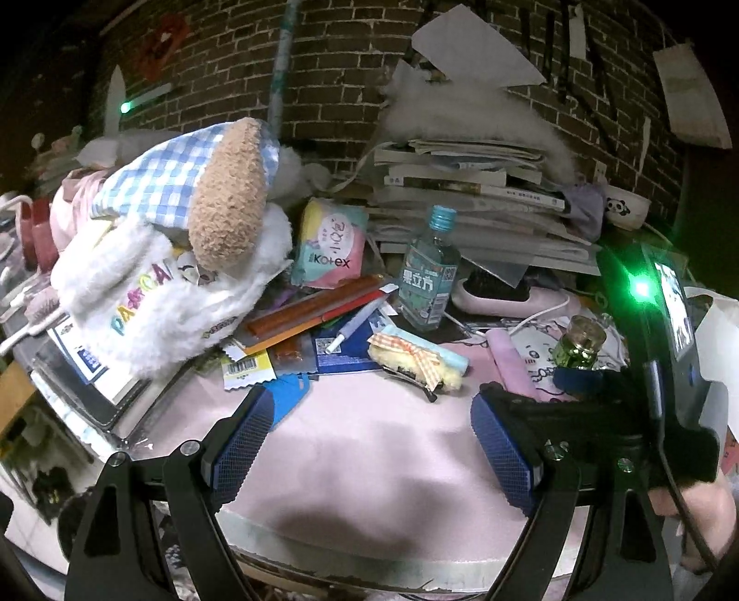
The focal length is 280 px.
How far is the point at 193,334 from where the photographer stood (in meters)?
0.15

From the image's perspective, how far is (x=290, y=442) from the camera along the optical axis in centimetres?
15.5

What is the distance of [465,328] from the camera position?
276 mm

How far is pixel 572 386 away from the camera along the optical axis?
0.19 meters

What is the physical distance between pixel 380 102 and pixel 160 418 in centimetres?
68.8

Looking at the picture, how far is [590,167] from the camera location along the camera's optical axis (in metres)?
0.47

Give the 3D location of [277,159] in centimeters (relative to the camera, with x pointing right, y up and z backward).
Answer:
(-7.5, 12.7, -19.9)

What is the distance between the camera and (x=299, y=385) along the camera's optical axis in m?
0.19

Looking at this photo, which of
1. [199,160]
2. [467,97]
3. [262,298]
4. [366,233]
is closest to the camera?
[199,160]

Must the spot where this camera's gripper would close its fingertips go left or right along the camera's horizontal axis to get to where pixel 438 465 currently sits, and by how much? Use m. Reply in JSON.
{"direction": "right", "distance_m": 0.042}

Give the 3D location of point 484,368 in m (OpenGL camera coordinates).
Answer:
(0.100, -0.046, -0.231)

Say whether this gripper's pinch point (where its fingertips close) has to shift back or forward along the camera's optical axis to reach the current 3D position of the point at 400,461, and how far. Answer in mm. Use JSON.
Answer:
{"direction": "forward", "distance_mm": 22}

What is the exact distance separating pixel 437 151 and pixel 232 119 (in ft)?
2.02

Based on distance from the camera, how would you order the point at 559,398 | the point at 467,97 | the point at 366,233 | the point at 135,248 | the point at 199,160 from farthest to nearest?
the point at 467,97 > the point at 366,233 > the point at 559,398 > the point at 199,160 > the point at 135,248

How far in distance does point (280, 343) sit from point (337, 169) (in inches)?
21.44

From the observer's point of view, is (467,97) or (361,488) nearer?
(361,488)

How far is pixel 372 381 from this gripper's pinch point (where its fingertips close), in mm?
78

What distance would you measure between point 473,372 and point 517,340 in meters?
0.09

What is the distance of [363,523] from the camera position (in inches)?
4.64

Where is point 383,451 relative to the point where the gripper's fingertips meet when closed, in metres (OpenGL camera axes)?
(0.009, -0.047, -0.027)

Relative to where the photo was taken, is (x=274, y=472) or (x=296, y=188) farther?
(x=296, y=188)

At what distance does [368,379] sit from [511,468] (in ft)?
0.47

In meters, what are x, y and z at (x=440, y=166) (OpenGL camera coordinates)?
(0.095, 0.197, -0.333)

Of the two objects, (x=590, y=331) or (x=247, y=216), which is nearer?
(x=247, y=216)

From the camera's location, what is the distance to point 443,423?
180 millimetres

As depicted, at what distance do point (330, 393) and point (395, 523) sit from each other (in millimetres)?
100

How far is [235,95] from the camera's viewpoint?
53.1 centimetres
